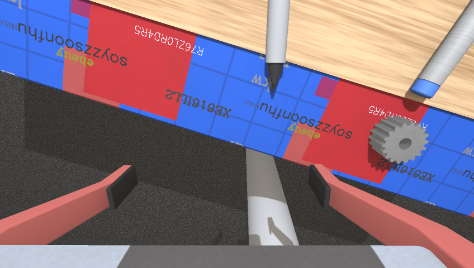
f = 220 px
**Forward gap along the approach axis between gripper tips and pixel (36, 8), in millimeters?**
Close to 88 millimeters.

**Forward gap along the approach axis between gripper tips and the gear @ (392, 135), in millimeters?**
Close to 68 millimeters.

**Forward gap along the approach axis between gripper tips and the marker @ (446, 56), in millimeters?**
Close to 69 millimeters.

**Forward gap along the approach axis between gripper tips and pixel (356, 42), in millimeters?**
Close to 84 millimeters.

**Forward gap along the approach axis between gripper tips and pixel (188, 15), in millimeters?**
Close to 84 millimeters.

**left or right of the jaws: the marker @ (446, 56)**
Right, that's it.

